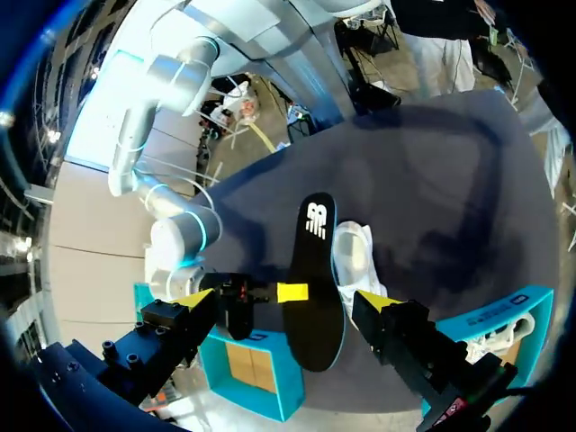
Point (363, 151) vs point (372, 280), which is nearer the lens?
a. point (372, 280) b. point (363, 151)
a.
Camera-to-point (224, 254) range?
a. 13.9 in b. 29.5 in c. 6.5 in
b.
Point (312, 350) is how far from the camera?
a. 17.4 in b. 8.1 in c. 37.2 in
b.
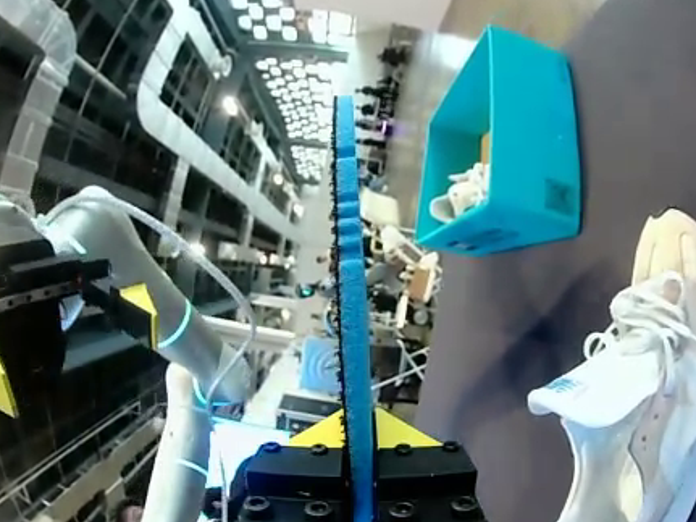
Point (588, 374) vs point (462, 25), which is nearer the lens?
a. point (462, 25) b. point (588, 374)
b.
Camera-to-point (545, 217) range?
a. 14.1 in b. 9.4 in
a.
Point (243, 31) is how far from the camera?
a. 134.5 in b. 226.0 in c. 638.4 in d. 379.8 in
b.
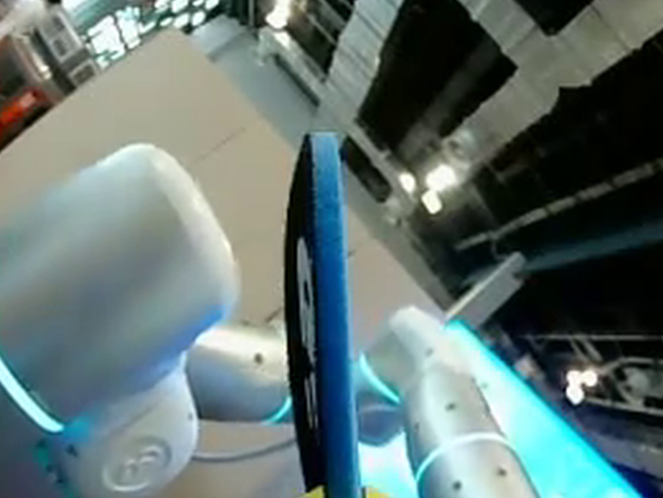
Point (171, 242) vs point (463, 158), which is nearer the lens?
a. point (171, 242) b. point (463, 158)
a.
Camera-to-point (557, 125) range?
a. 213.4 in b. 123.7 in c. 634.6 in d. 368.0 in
a.
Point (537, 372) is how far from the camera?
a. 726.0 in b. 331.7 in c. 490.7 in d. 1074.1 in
b.
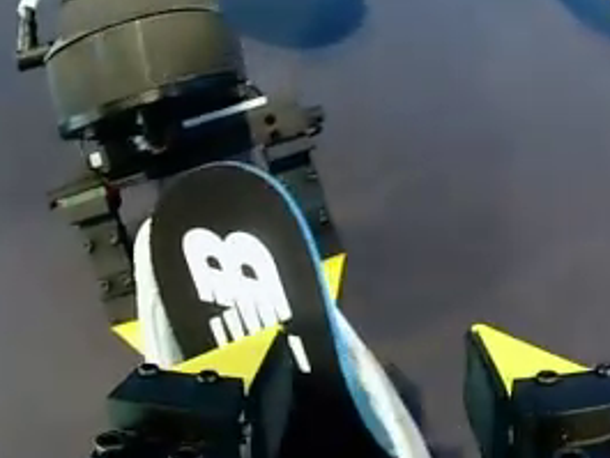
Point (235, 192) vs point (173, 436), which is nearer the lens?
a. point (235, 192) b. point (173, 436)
b.
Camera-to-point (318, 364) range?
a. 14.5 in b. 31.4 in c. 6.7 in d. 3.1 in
c.
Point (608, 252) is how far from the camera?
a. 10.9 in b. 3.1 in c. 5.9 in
a.
